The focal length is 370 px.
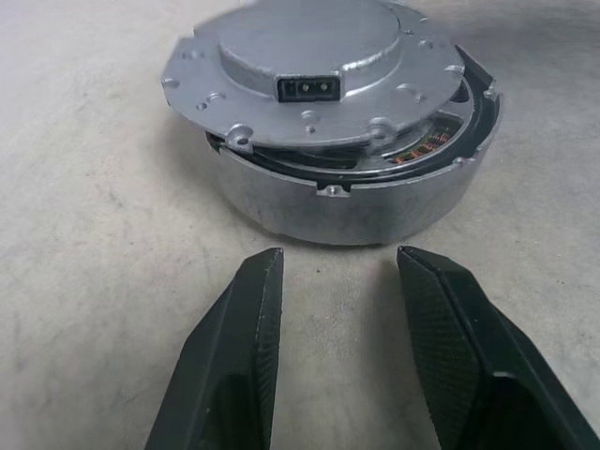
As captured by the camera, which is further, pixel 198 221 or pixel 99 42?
pixel 99 42

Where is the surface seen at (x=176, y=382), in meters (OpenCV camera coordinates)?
(-0.023, 0.028, 0.068)

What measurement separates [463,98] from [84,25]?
0.21 m

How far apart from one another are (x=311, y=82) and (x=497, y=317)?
0.211 ft

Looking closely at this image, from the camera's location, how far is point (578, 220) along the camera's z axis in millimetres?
105

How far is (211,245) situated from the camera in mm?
107

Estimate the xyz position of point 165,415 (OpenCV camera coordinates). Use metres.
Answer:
(-0.023, 0.032, 0.062)

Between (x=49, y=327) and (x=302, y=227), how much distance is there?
7.0 cm

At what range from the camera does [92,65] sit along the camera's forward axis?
0.574ft

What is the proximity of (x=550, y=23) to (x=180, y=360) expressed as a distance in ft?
0.68

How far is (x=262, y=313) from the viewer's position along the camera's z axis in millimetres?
83

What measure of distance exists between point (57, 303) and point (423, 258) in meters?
0.10

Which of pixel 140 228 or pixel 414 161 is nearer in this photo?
pixel 414 161

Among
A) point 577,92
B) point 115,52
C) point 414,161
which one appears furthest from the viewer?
point 115,52

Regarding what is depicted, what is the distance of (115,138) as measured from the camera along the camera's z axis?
13.9cm

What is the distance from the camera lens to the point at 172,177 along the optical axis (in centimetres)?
12.5

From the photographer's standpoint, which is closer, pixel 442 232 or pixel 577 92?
pixel 442 232

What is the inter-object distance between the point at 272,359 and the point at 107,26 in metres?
0.21

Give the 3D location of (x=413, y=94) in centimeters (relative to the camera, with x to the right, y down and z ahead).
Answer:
(2.8, -3.3, 9.0)

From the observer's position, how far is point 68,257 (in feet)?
0.35

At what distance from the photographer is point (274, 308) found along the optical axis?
0.09 m

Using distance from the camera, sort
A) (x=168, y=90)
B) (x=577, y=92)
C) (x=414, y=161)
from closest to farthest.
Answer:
1. (x=414, y=161)
2. (x=168, y=90)
3. (x=577, y=92)

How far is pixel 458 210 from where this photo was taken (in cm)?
10.9
